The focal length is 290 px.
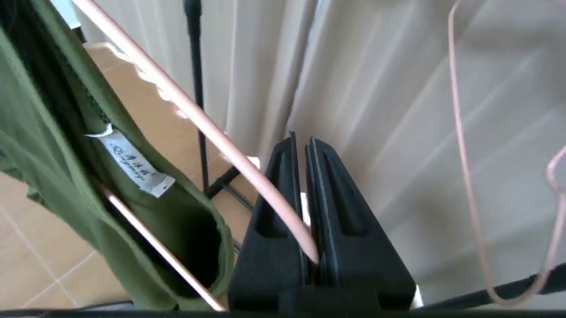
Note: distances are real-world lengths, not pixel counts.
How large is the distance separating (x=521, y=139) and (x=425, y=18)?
281 mm

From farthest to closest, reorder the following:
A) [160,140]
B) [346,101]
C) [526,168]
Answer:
[160,140] > [346,101] > [526,168]

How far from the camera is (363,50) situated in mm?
593

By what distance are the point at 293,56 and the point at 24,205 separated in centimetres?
109.1

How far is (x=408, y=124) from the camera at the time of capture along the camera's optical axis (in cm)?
63.4

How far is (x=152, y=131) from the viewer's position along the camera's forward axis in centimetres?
126.8

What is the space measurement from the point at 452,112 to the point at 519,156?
0.479 ft

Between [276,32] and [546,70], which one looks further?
[276,32]

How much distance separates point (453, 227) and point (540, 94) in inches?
17.06

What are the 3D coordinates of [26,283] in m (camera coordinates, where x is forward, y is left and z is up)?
(0.902, 0.806, -0.388)

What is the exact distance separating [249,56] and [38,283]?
3.174 feet

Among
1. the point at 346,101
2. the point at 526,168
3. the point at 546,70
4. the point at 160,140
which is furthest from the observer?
the point at 160,140

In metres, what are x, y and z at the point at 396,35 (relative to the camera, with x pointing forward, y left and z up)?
(0.522, -0.211, 0.228)

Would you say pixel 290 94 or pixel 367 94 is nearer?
pixel 367 94

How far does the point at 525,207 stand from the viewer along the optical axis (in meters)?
0.604

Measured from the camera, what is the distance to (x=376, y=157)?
2.499 feet

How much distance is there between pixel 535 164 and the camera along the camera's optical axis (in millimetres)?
533

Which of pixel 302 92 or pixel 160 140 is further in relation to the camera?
pixel 160 140

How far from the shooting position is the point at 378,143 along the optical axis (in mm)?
724

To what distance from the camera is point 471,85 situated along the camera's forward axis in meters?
0.507

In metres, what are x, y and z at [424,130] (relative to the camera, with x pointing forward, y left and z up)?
(0.625, -0.314, 0.066)

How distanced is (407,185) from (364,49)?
38.4 cm

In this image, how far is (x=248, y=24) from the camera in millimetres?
657
